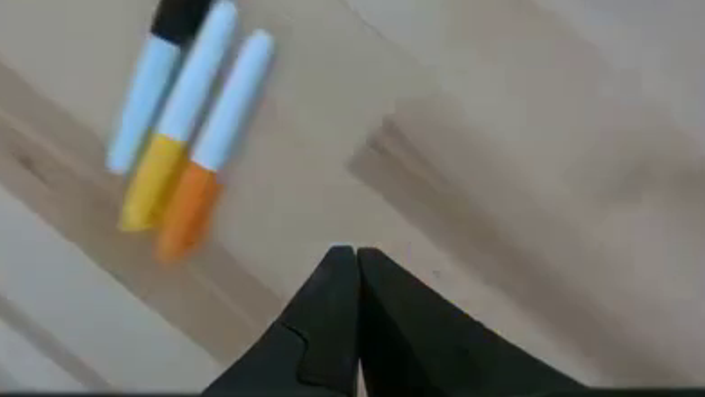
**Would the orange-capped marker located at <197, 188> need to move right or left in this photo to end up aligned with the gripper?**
right

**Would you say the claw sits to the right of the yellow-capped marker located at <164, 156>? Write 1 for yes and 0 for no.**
1

